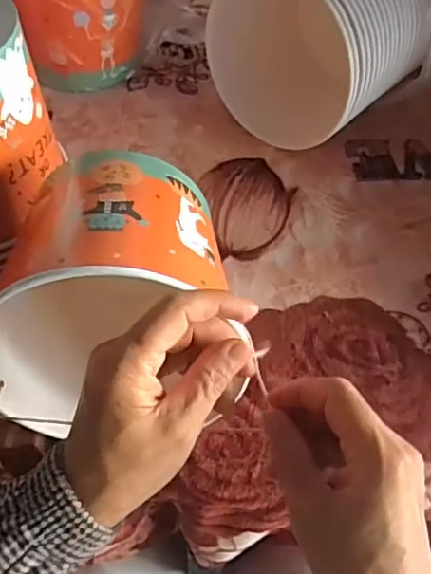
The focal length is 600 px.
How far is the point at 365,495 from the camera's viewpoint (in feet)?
0.871

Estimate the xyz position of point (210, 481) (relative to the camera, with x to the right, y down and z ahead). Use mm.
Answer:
(-4, 132, 398)

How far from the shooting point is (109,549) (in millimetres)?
527

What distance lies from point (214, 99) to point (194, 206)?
299 millimetres

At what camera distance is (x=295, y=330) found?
1.567 ft

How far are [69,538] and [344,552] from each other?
12.6 cm

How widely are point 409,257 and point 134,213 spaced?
29.0 centimetres

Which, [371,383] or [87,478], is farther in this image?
[371,383]

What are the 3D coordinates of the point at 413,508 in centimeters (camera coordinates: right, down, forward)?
(9.2, 10.3, 27.4)

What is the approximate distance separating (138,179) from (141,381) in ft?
0.496

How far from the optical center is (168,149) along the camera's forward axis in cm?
59.7

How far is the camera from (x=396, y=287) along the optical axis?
0.514 m

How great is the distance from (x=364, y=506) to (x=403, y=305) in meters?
0.268

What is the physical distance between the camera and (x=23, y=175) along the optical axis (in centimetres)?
42.9

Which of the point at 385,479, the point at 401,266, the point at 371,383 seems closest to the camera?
the point at 385,479

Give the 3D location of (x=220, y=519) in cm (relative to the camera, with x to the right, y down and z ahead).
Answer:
(0.4, 17.0, 43.0)

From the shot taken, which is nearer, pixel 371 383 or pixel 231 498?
pixel 231 498

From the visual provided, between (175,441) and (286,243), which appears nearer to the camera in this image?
(175,441)

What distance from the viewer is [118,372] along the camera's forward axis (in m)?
0.268

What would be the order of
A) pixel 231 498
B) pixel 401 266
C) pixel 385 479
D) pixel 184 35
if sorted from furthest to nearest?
pixel 184 35 > pixel 401 266 > pixel 231 498 > pixel 385 479

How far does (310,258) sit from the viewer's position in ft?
1.726

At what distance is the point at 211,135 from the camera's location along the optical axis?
61.5cm
